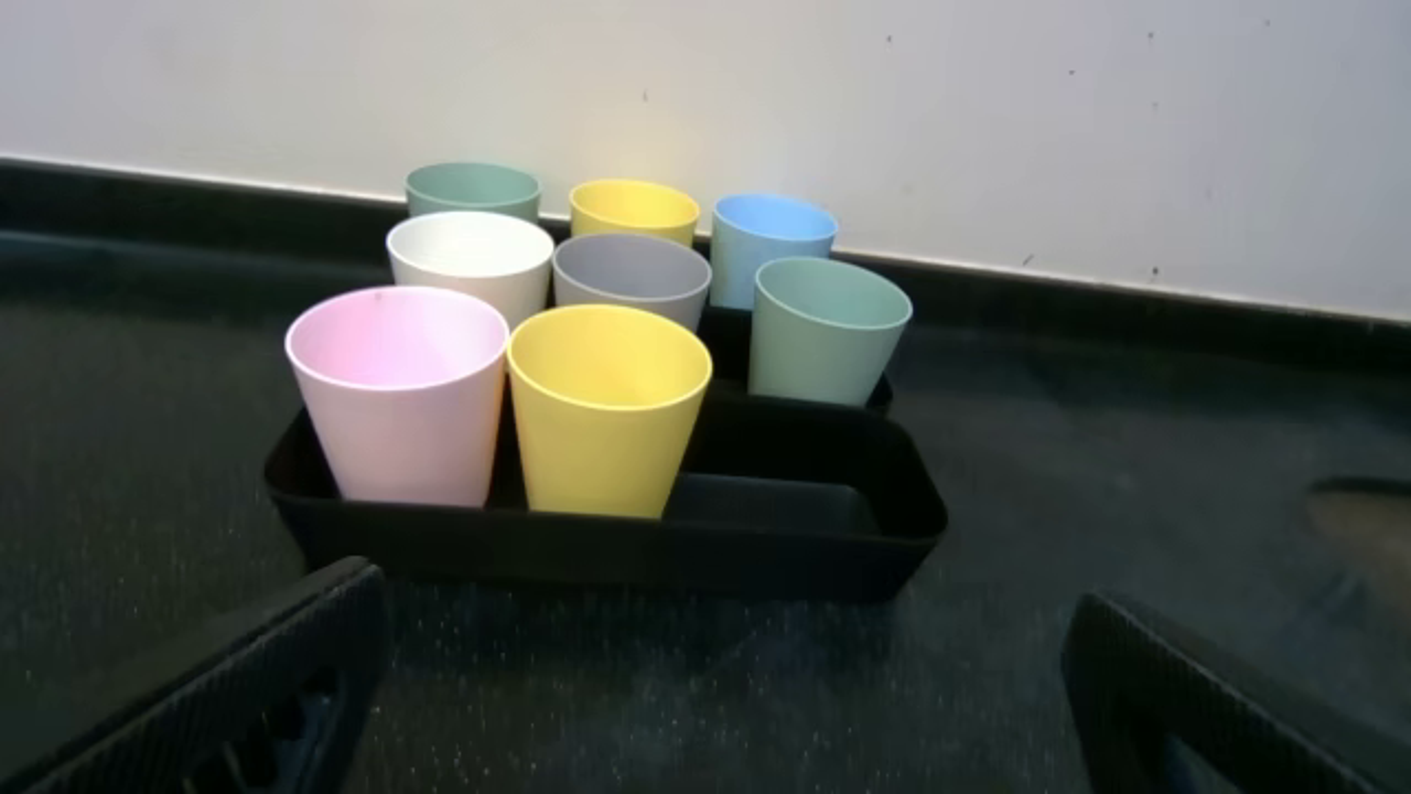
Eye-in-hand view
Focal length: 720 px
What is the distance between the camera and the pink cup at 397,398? 9.0 inches
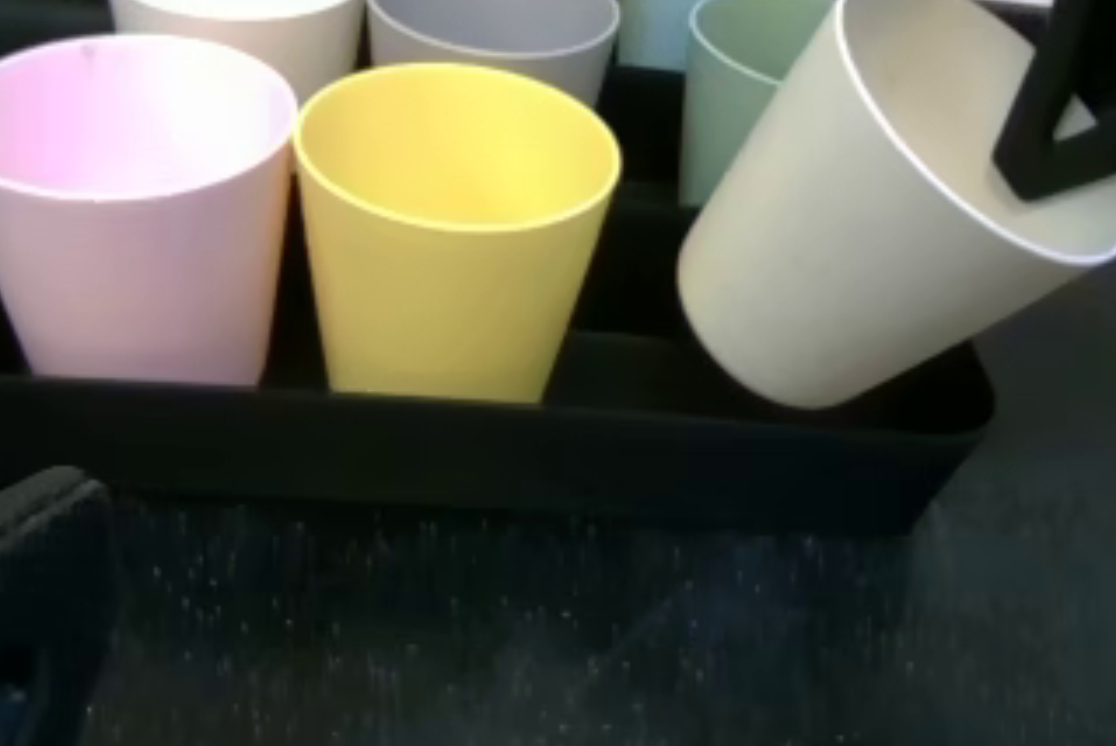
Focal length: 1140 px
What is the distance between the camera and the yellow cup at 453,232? 9.2 inches
